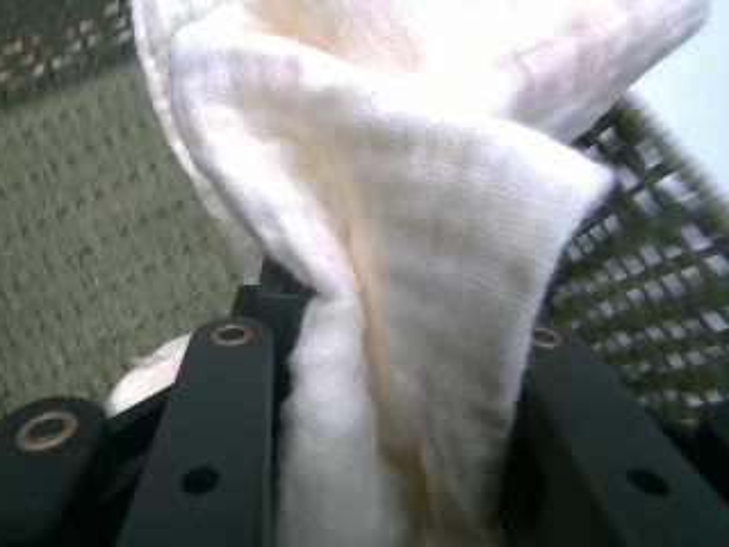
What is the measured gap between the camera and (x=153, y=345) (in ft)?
0.76

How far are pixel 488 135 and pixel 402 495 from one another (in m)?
0.06

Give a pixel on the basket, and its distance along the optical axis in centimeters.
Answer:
(48, 249), 24.0 centimeters

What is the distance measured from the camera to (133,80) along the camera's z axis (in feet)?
0.90

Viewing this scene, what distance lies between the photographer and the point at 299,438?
0.08 m

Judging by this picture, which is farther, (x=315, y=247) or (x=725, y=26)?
(x=725, y=26)

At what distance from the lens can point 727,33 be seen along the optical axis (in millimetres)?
326

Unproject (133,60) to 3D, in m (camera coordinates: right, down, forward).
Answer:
(-0.136, -0.126, 0.278)

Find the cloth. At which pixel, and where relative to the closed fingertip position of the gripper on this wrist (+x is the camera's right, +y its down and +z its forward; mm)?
(399,283), offset (4, -5, -36)

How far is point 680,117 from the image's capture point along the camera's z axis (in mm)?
305

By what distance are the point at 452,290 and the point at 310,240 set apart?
0.03 meters

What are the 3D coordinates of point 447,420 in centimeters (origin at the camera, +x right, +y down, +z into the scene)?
(1.2, 2.2, 7.5)

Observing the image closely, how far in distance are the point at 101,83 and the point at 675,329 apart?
0.999 ft

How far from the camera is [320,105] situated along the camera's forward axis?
7.9cm

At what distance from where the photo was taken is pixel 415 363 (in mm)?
77

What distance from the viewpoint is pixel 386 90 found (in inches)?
2.92

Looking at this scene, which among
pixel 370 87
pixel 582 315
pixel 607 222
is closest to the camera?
pixel 370 87

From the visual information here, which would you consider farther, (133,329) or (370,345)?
(133,329)

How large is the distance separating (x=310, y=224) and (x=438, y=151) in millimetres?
27
